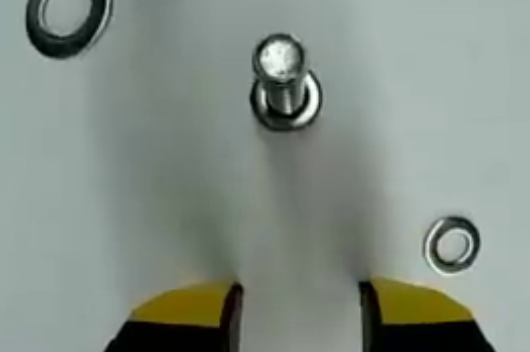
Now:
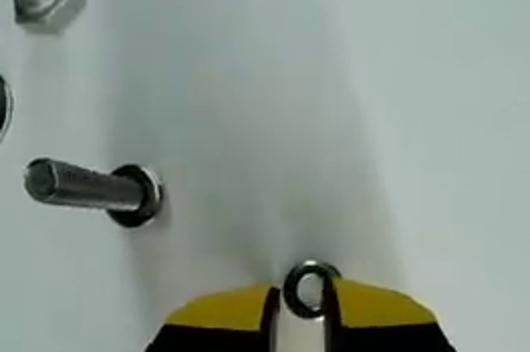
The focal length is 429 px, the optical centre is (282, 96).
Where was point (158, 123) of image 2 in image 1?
[302, 24]
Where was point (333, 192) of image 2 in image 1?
[479, 107]
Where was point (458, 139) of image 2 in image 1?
out of view
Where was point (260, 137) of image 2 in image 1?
[412, 46]
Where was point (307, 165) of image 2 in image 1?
[456, 79]
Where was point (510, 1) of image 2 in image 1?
out of view
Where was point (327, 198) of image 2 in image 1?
[473, 112]
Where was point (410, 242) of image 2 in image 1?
out of view
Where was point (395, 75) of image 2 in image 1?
out of view
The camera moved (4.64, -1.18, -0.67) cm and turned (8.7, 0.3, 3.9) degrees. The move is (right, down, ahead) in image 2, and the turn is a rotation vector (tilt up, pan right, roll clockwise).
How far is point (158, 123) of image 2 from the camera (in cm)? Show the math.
Same point in image 1: (302, 24)
Lens distortion: small
Without the rotation = (302, 24) rotated by (-8.7, -0.3, -3.9) degrees = (297, 89)
Parallax in x = 297 - 158 = 139 px
Pixels from centre = 297 - 282 = 15 px
Depth = (focal length * move right - pixels from centre * move ahead) / parallax = (429 * 4.64 - 15 * (-0.67)) / 139 = (1990.56 - (-10.05)) / 139 = 2000.61 / 139 = 14.4 cm
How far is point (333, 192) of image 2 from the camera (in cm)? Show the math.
Same point in image 1: (479, 107)
Lens distortion: too large to triangulate
Depth by eye ~ 13.1 cm
